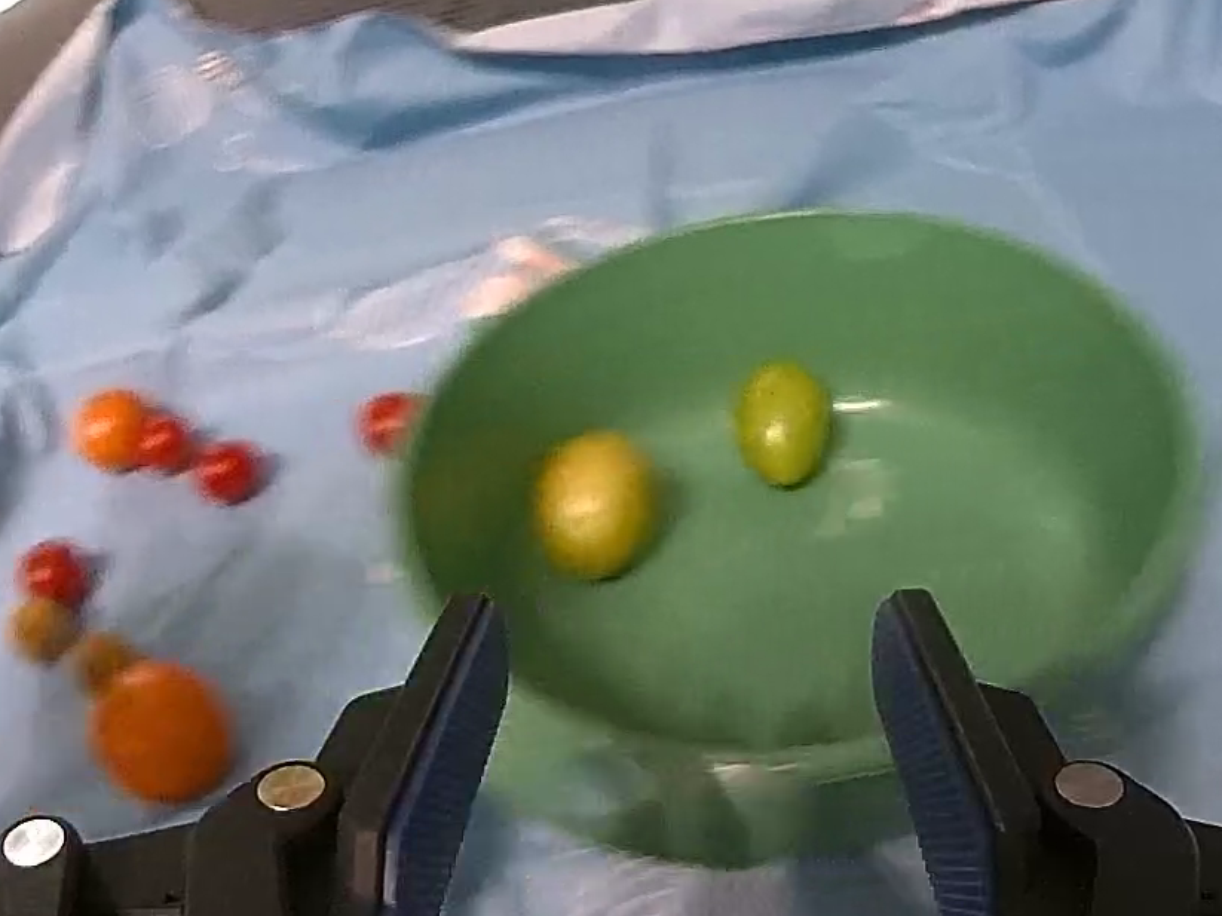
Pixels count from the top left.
Prompt: If someone slid the green bowl @ [1000, 306] over to the yellow-green fruit @ [594, 505], would it travel up or down in the frame?
Response: down

Prompt: Compared with 8 cm, is the yellow-green fruit @ [594, 505] narrower?
Response: yes

Prompt: Which direction must the green bowl @ [1000, 306] be moved, horizontally, to be centred in the photograph?
Response: left

Prompt: left or right: which way does the green bowl @ [1000, 306] go to reach the green fruit @ [780, 420]?
Response: left

Prompt: the spot where the green fruit @ [780, 420] is: what camera-relative move (left/right, up/down, forward/back) gets the yellow-green fruit @ [594, 505] there? Use cm.
Response: 5.8 right / 2.5 up / 2.2 forward

Prompt: Does the green fruit @ [780, 420] have a width above 1 cm?
Response: yes

